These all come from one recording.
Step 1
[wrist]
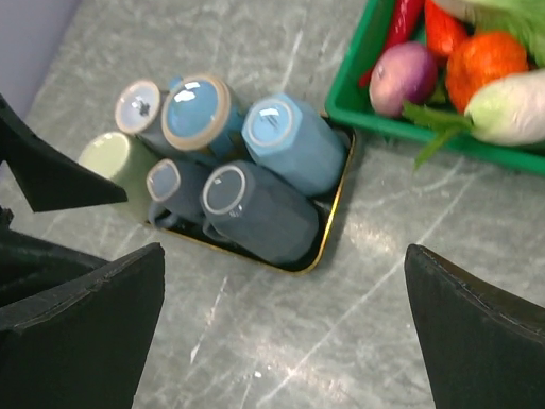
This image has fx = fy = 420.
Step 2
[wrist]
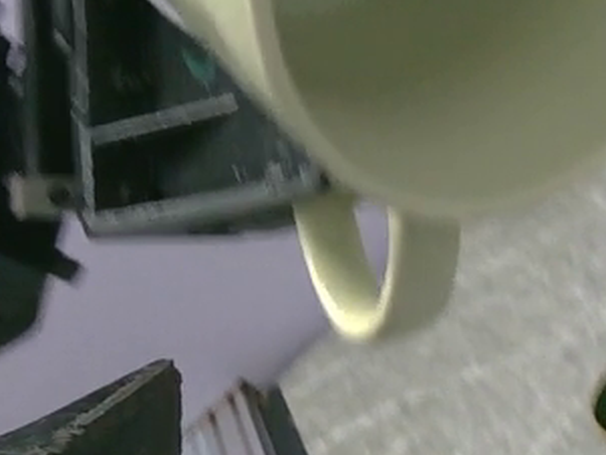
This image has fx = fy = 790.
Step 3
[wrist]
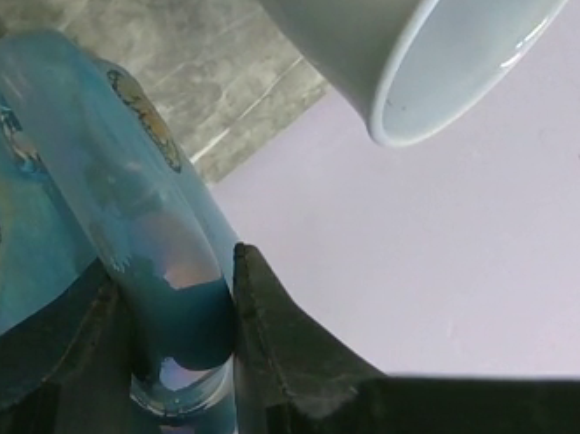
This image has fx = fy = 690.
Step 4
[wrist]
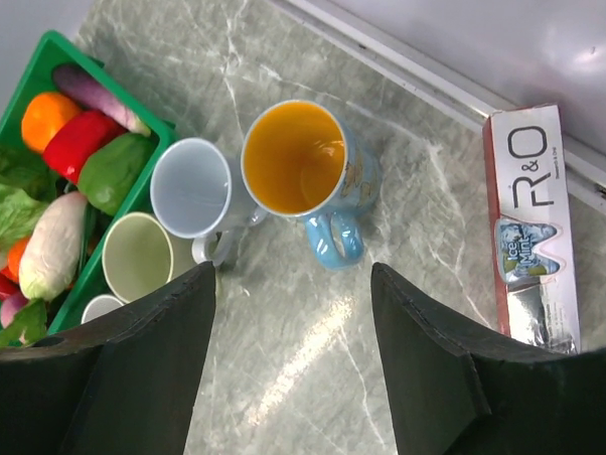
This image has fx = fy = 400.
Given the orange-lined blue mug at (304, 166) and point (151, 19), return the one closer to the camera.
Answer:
orange-lined blue mug at (304, 166)
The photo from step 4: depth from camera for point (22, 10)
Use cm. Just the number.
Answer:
48
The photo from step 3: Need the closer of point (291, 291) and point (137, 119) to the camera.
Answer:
point (137, 119)
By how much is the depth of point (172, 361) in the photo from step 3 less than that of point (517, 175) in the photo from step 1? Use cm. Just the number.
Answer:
26
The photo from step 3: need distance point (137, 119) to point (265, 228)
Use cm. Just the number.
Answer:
26
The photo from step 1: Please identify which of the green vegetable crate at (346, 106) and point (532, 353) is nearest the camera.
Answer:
point (532, 353)
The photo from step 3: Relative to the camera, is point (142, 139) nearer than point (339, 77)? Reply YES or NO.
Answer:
YES
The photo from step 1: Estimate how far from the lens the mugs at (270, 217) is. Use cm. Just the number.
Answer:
39
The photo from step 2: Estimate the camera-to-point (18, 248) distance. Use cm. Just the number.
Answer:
32
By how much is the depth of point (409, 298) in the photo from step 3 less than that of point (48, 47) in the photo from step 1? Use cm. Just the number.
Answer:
40
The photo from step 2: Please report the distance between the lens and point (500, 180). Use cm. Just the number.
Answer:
13
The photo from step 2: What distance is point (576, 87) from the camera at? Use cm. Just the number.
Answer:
14
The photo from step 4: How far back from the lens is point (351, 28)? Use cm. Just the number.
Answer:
40
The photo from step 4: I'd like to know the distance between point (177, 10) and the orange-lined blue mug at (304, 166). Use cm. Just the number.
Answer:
27
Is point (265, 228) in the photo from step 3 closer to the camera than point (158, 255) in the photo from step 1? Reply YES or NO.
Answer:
NO
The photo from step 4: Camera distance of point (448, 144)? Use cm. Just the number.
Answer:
35
